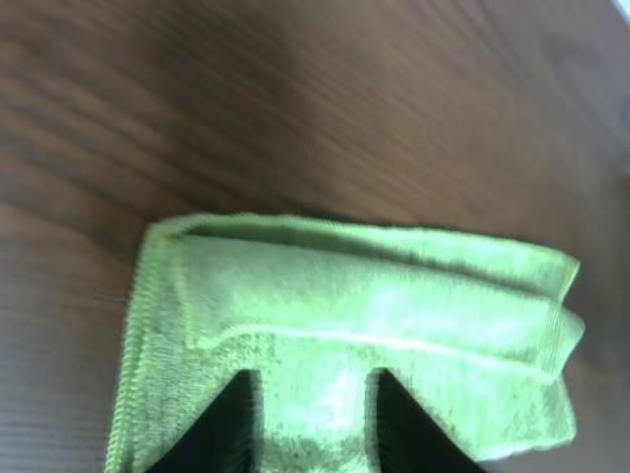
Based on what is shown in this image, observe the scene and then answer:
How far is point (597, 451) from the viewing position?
381 mm

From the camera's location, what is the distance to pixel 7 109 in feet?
0.46

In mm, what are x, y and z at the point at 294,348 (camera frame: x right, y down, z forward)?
(-10, 52, 197)

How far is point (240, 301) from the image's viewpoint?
176 mm

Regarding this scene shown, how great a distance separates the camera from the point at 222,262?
172 millimetres

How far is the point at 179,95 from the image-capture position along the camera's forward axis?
171 millimetres

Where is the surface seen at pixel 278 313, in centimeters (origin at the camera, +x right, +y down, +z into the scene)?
(-1.6, 3.3, 18.5)

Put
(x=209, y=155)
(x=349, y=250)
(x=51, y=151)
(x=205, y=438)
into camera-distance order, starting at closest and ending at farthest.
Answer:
(x=205, y=438), (x=51, y=151), (x=209, y=155), (x=349, y=250)

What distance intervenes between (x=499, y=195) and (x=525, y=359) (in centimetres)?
11.1

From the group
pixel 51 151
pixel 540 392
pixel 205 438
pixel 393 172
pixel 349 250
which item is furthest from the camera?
pixel 540 392

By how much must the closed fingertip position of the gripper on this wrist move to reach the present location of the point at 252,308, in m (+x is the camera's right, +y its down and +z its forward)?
(-0.023, -0.004, 0.084)

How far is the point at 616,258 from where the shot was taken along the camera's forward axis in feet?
1.32

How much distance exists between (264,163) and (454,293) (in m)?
0.13

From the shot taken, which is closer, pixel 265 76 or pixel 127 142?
pixel 127 142

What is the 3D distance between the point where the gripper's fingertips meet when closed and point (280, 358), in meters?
0.10

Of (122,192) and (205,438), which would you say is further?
(122,192)

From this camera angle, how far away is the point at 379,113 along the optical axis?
23.3 centimetres

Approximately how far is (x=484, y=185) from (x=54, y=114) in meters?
0.25

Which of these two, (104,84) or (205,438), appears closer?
(205,438)

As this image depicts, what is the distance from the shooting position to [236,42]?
0.608 ft

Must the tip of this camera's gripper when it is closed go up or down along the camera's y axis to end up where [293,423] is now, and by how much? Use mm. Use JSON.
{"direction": "down", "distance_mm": 53}

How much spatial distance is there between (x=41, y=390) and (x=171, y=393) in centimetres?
4.5

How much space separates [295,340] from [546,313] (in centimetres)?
18.5

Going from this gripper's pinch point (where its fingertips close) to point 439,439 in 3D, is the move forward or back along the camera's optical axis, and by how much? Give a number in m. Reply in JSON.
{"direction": "back", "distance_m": 0.029}

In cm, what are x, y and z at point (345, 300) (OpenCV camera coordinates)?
(1.4, 3.0, 20.1)

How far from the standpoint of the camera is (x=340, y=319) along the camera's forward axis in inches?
7.98

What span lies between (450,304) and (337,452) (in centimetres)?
9.9
